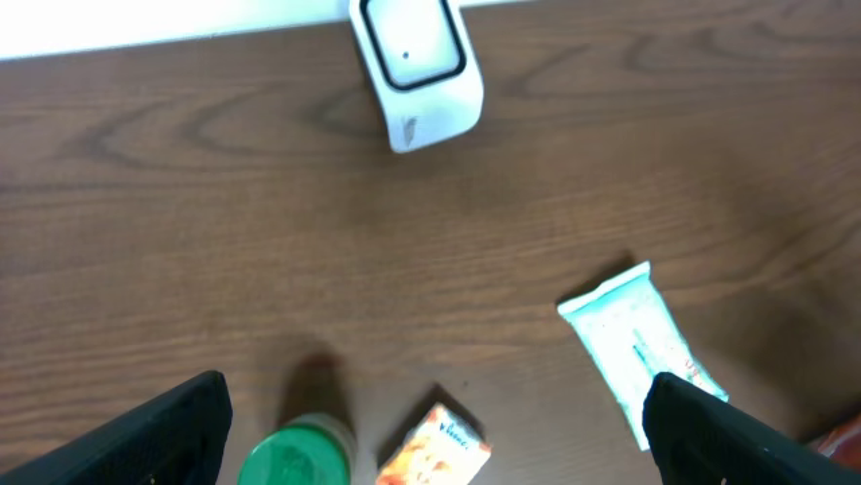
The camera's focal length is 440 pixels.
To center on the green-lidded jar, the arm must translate left.
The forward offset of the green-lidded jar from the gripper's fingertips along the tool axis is 10.6 centimetres.
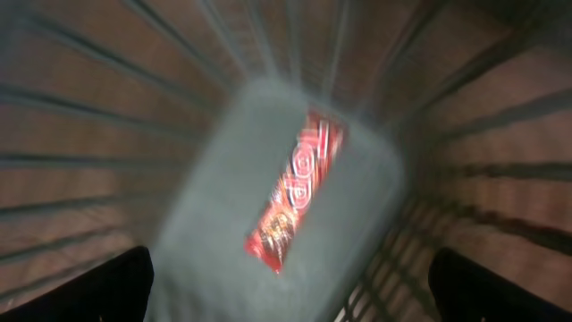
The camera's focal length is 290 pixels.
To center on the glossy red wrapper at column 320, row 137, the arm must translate right.
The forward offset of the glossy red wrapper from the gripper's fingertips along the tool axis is 24.6 centimetres.
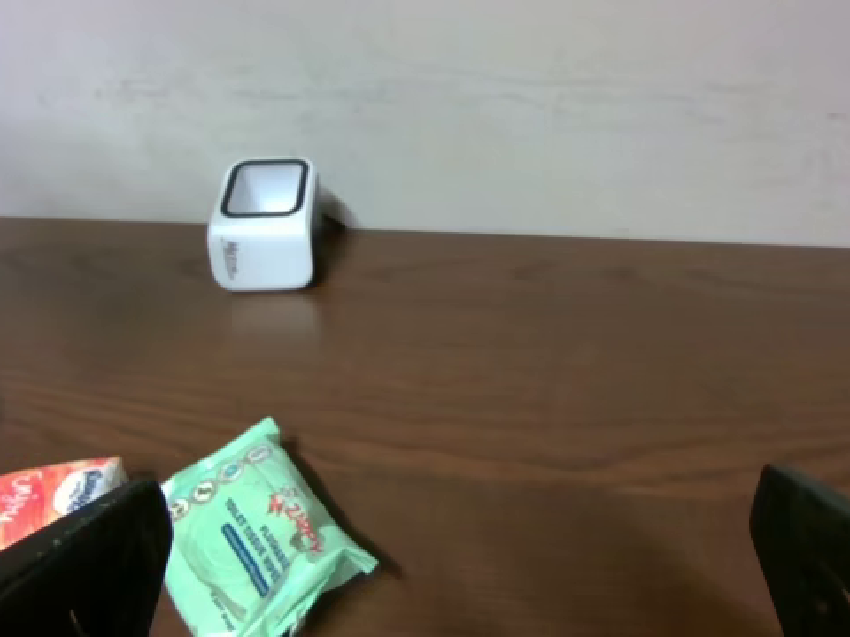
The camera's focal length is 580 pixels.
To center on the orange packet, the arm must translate left.
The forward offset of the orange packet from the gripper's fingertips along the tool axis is 13.6 centimetres.
